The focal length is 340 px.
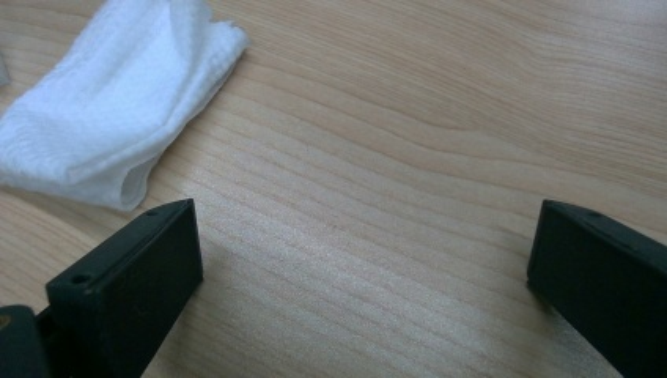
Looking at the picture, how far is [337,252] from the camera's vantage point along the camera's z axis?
0.100 meters

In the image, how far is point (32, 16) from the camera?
0.481 feet

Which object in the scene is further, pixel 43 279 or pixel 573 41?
pixel 573 41

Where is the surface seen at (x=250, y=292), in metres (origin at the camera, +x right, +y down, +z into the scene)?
(-0.023, 0.029, 0.097)

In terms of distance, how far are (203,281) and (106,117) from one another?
0.062 meters

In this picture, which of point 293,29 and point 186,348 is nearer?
point 186,348

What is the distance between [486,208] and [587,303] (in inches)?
1.58

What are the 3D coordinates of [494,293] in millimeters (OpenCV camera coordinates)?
(45, 29, 95)

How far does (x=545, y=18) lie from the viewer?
14.1cm

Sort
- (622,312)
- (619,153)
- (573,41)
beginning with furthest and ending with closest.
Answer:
(573,41), (619,153), (622,312)

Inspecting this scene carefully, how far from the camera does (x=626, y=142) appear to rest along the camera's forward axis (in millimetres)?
114

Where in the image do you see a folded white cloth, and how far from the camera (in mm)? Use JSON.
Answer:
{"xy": [110, 101], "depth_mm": 112}

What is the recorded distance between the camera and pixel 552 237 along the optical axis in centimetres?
7.6

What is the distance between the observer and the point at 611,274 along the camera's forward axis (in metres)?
0.063

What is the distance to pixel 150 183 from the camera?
0.112 metres

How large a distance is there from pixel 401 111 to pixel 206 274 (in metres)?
0.083

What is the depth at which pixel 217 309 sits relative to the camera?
0.313 feet

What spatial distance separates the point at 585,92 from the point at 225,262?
13.8 centimetres
